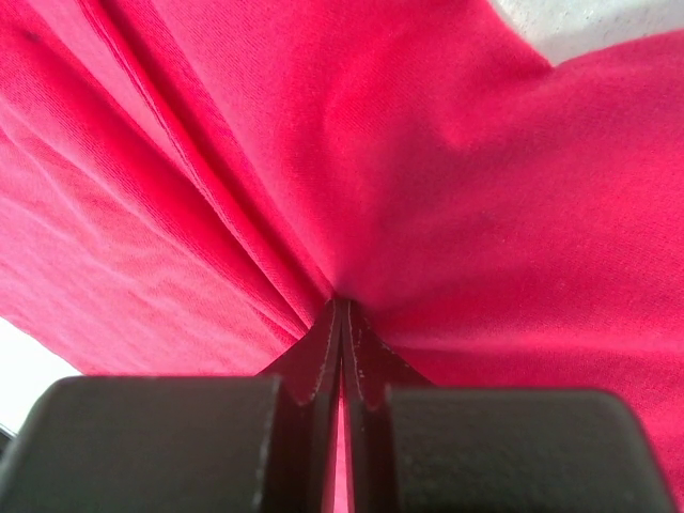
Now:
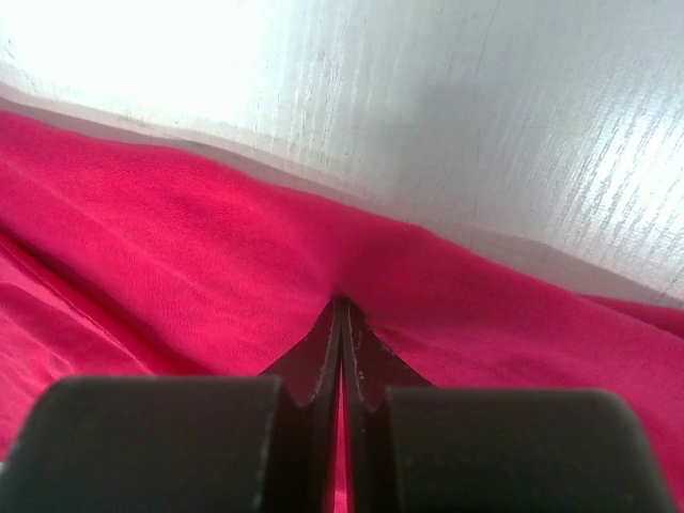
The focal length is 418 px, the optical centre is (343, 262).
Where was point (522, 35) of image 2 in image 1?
out of view
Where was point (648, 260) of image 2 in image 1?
out of view
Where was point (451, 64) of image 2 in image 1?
out of view
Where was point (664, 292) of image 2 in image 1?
out of view
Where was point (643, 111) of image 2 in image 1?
out of view
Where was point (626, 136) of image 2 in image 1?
out of view
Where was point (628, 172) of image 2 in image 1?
out of view
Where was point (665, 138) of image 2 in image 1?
out of view
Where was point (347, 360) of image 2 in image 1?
on the gripper
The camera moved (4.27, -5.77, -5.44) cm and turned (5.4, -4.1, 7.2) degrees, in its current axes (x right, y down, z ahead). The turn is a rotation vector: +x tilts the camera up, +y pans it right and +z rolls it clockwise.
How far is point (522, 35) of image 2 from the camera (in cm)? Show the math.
Same point in image 1: out of view, so can't triangulate
Depth by eye ≈ 9.6 cm
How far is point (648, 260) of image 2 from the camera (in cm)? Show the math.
Same point in image 1: out of view, so can't triangulate
Depth by eye ≈ 10.6 cm
